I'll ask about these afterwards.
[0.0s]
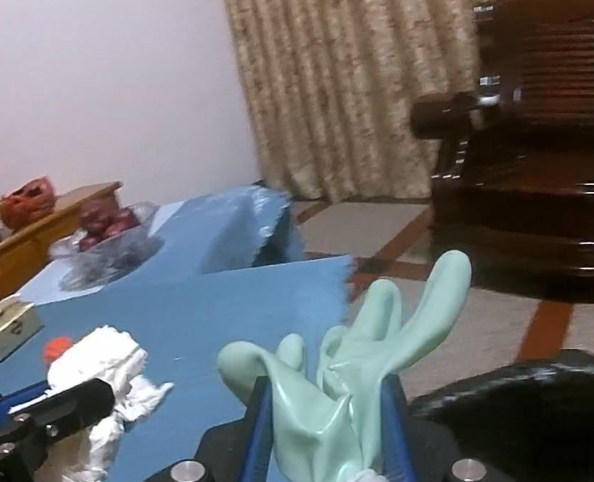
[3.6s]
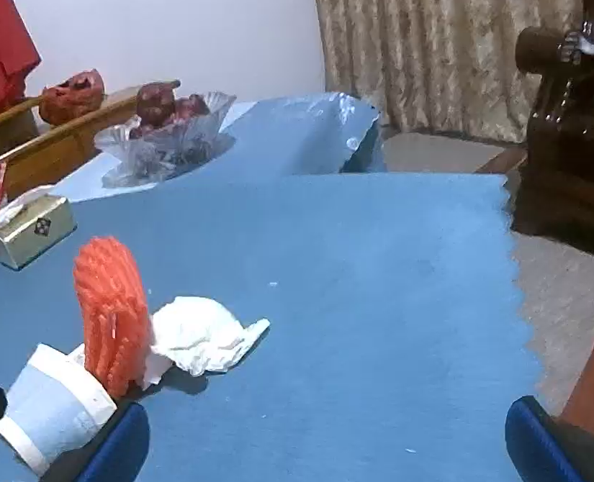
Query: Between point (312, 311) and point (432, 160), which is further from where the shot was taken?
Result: point (432, 160)
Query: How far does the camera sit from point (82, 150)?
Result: 1.34 metres
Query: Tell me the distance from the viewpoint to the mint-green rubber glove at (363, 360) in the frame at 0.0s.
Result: 0.13 metres
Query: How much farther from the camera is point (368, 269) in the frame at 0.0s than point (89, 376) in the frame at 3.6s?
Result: 1.45 metres
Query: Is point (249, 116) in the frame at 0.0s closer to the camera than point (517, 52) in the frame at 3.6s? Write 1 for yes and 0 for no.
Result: 0
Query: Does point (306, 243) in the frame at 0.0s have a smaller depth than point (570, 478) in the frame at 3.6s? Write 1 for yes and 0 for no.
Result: 0
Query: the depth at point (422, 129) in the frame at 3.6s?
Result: 2.30 metres
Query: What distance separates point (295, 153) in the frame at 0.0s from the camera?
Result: 2.69 metres
